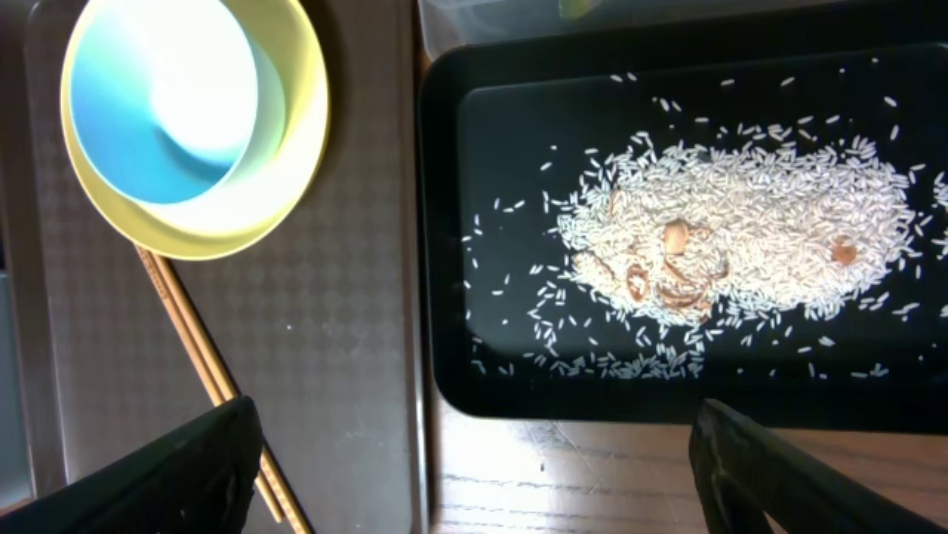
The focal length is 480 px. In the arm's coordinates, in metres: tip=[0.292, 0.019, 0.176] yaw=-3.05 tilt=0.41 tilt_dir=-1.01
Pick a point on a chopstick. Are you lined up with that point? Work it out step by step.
Chopstick: pixel (205, 361)
Spot straight below the gripper: (532, 305)
Error right in the picture ≈ -0.220 m
Error up in the picture ≈ -0.047 m
Picture right, in the arm's axes = (cos(yaw), sin(yaw)) = (cos(-3.05), sin(-3.05)) = (-0.996, -0.091)
Picture up, in the arm's axes = (-sin(yaw), cos(yaw)) = (0.091, -0.996)
Move = error right × picture right + error up × picture up = -0.220 × (-0.996, -0.091) + (-0.047) × (0.091, -0.996) = (0.215, 0.067) m
Target = tip + move = (0.292, 0.019) + (0.215, 0.067) = (0.507, 0.086) m
Length of the move = √(0.215² + 0.067²) = 0.225 m
Lined up (within 0.02 m)? 0.225 ≥ 0.02, so no
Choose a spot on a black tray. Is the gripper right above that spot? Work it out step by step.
Black tray: pixel (519, 97)
Spot straight below the gripper: (532, 305)
Error right in the picture ≈ -0.009 m
Error up in the picture ≈ 0.116 m
Picture right, in the arm's axes = (cos(yaw), sin(yaw)) = (cos(-3.05), sin(-3.05)) = (-0.996, -0.091)
Picture up, in the arm's axes = (-sin(yaw), cos(yaw)) = (0.091, -0.996)
Move = error right × picture right + error up × picture up = -0.009 × (-0.996, -0.091) + 0.116 × (0.091, -0.996) = (0.020, -0.115) m
Target = tip + move = (0.292, 0.019) + (0.020, -0.115) = (0.312, -0.096) m
Length of the move = √(0.020² + (-0.115)²) = 0.117 m
Lined up (within 0.02 m)? 0.117 ≥ 0.02, so no
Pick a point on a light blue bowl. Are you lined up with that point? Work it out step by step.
Light blue bowl: pixel (166, 91)
Spot straight below the gripper: (532, 305)
Error right in the picture ≈ -0.238 m
Error up in the picture ≈ 0.131 m
Picture right, in the arm's axes = (cos(yaw), sin(yaw)) = (cos(-3.05), sin(-3.05)) = (-0.996, -0.091)
Picture up, in the arm's axes = (-sin(yaw), cos(yaw)) = (0.091, -0.996)
Move = error right × picture right + error up × picture up = -0.238 × (-0.996, -0.091) + 0.131 × (0.091, -0.996) = (0.249, -0.109) m
Target = tip + move = (0.292, 0.019) + (0.249, -0.109) = (0.541, -0.090) m
Length of the move = √(0.249² + (-0.109)²) = 0.272 m
Lined up (within 0.02 m)? 0.272 ≥ 0.02, so no
